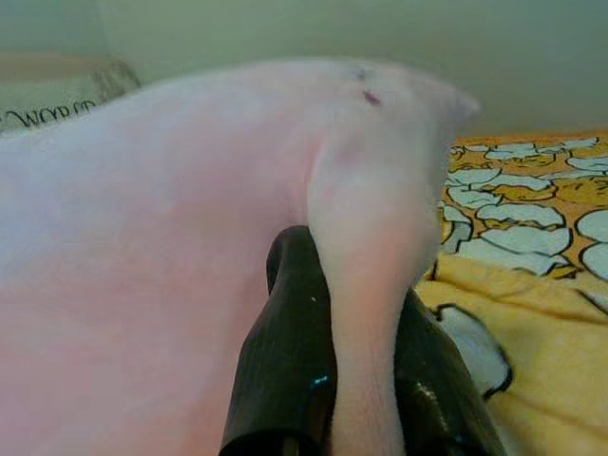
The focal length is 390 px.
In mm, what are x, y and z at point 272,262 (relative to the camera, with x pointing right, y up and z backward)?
(-6, -7, -83)

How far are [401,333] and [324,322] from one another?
0.041ft

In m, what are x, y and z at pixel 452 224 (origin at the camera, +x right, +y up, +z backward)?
(0.256, 0.004, -0.658)

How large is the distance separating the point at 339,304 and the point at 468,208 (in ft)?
2.371

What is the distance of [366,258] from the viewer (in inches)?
2.60

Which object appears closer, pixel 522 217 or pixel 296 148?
pixel 296 148

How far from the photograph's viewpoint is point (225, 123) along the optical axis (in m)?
0.128

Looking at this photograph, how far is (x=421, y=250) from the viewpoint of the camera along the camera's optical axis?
0.070m

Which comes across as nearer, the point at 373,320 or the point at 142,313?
the point at 373,320

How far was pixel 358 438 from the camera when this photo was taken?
0.056 meters

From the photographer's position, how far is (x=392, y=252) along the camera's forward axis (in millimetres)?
67

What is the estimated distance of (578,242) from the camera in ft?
1.813

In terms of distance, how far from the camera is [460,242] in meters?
0.600

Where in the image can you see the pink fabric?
(143,218)

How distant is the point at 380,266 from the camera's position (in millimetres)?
65

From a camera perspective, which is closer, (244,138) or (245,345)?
(245,345)

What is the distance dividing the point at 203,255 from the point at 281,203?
2.7 cm

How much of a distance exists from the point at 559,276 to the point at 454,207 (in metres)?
0.265
